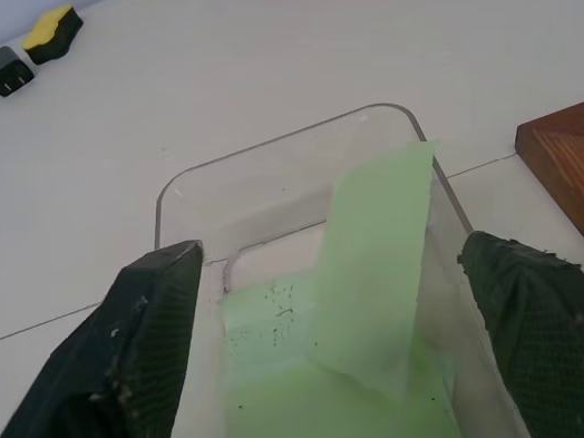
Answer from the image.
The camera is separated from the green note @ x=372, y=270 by 16 centimetres.
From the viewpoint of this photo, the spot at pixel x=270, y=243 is 21 centimetres away.
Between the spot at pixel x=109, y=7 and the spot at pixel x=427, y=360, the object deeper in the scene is the spot at pixel x=109, y=7.
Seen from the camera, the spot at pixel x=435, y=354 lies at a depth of 15 centimetres.
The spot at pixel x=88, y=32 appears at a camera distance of 48 centimetres.
